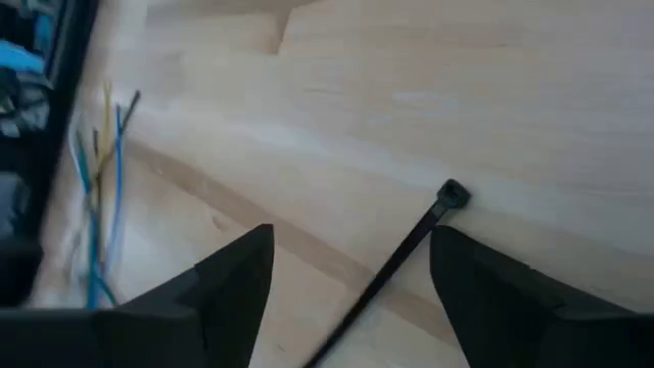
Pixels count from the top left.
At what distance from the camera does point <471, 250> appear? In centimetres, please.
8.3
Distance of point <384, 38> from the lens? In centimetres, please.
11.5
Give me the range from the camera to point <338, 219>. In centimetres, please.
11.8
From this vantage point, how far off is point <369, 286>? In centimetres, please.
10.8
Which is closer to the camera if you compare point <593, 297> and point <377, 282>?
point <593, 297>
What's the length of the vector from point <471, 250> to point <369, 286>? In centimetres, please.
3.8
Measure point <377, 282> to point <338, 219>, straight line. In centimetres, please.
2.5
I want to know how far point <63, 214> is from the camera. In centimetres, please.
30.2
